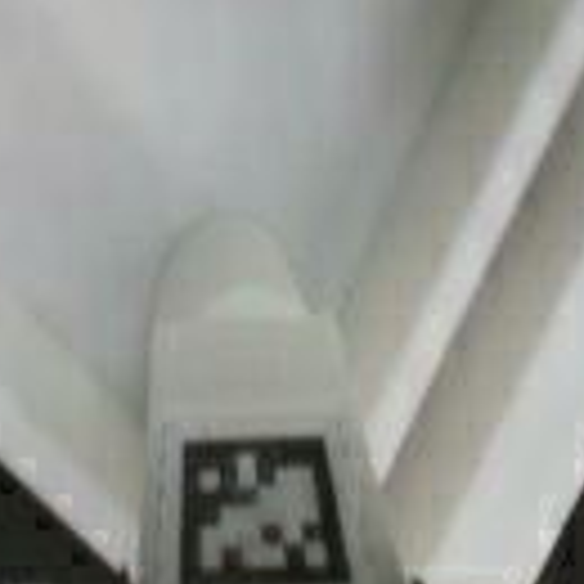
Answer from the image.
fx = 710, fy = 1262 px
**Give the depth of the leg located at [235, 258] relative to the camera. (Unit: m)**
0.140 m

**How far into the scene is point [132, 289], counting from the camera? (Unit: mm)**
147 mm

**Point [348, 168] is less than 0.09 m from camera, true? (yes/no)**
no

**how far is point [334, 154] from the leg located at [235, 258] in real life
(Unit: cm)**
2.6 cm

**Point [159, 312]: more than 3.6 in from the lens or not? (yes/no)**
yes

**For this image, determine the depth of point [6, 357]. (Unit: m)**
0.126 m

